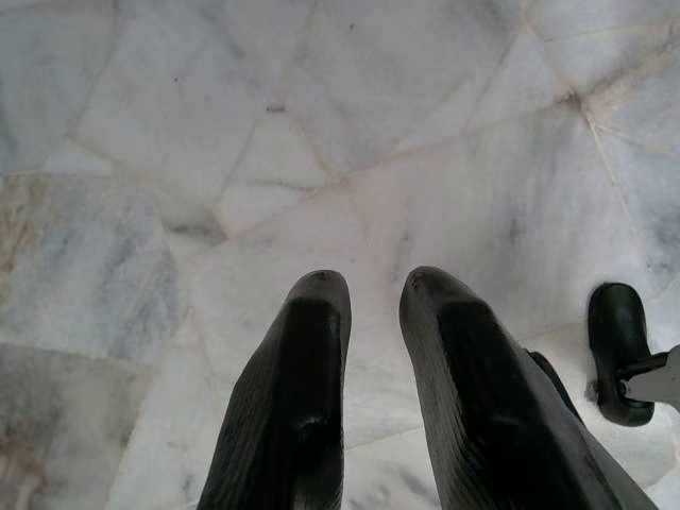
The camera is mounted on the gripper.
Query: depth of the spot at pixel 134,296
(in metres) Leave out the unit.
Result: 0.764
Query: Depth of the spot at pixel 420,113 from the viewer (metres)? Leave out the unit.
Result: 0.688
Query: From this vantage point, how far off is the spot at pixel 167,221 (metres)? Leave out the unit.
Result: 0.760
Query: Is it more than 0.5 metres from the camera to the spot at pixel 112,122? (yes/no)
Result: Yes.
Query: Quick one: depth of the spot at pixel 260,158 (metres)? Leave out the unit.
Result: 0.732
Query: Along the optical axis, what's the offset from the spot at pixel 624,60 to the spot at pixel 67,50 (metres)? Leave out the unit.
Result: 0.209
